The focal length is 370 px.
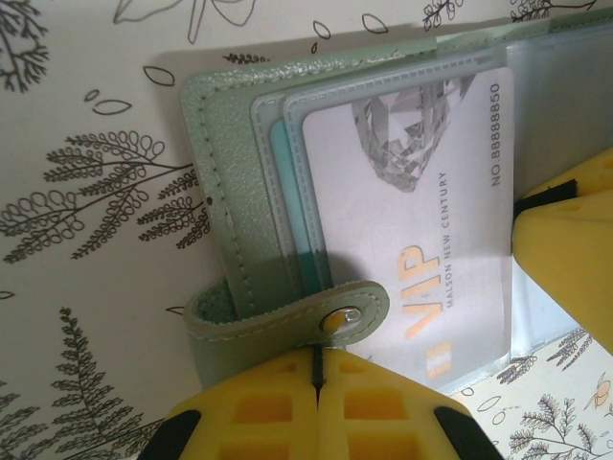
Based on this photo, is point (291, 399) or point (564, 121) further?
point (564, 121)

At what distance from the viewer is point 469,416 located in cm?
6.1

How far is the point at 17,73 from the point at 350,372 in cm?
8.0

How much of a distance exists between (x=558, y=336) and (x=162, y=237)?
0.147 meters

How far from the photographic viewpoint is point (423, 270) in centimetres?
9.5

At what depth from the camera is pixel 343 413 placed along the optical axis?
0.062m

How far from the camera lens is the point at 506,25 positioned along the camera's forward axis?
0.313 ft

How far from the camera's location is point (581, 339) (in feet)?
0.499

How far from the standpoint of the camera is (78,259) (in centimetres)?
7.1

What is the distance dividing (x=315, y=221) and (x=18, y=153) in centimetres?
5.5

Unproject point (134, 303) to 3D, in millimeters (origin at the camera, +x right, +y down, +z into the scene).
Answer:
(-36, 15, 77)

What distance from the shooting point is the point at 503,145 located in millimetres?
93

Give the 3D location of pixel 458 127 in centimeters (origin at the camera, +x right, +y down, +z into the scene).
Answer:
(3.5, -2.4, 8.6)

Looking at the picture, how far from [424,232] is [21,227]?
0.274ft

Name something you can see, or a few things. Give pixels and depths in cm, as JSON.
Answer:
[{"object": "strap", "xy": [287, 321], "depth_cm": 7.8}, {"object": "teal card", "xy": [287, 192], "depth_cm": 7.7}, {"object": "white card", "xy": [421, 211], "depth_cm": 8.9}]

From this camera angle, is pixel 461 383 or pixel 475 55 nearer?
pixel 475 55

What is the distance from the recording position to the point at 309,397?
0.067 m
